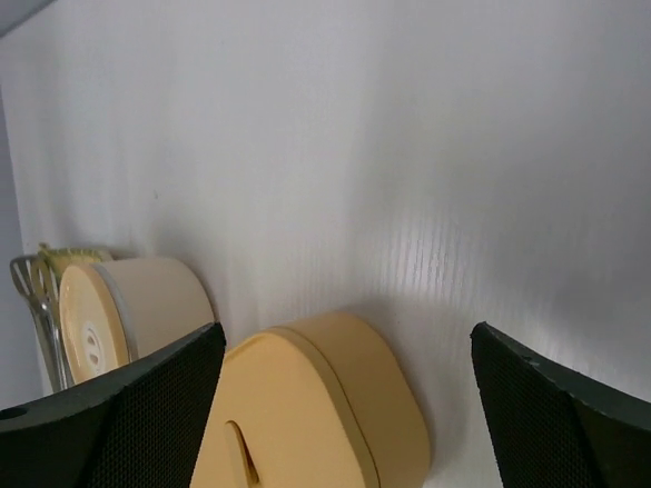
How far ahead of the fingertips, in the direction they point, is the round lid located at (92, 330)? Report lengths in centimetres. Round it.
8 cm forward.

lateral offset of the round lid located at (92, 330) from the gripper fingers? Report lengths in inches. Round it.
Best guess: 7 in to the left.

